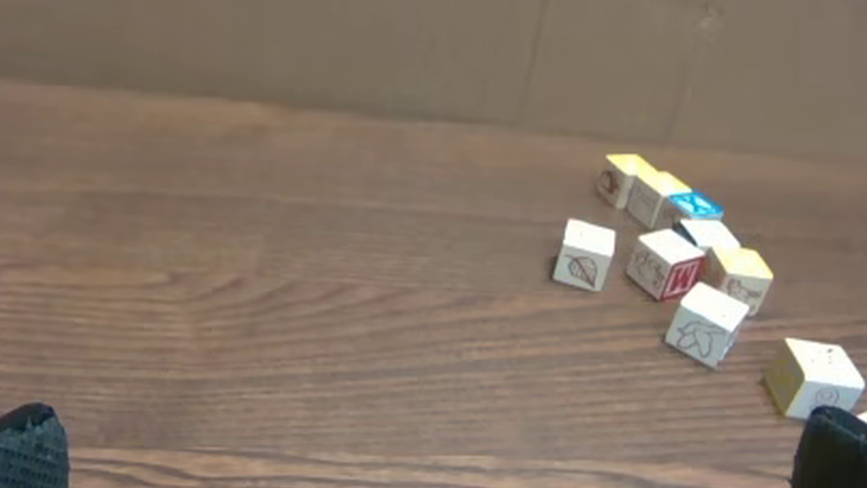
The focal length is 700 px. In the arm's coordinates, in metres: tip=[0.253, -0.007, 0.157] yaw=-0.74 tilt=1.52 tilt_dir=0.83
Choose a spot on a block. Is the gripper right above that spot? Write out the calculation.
Block: at (814, 379)
Going straight down, the gripper lands: below the picture
Error right in the picture: about 0.217 m
Error up in the picture: about 0.188 m
Picture right, in the arm's axes = (cos(yaw), sin(yaw)) = (cos(-0.74), sin(-0.74)) = (0.738, -0.674)
Picture up, in the arm's axes = (-sin(yaw), cos(yaw)) = (0.674, 0.738)
Move = error right * picture right + error up * picture up = 0.217 * (0.738, -0.674) + 0.188 * (0.674, 0.738) = (0.287, -0.008) m
Target = tip + move = (0.253, -0.007) + (0.287, -0.008) = (0.540, -0.015) m
Length of the move = sqrt(0.287^2 + (-0.008)^2) = 0.287 m
Lined up (within 0.02 m)? 0.287 >= 0.02, so no
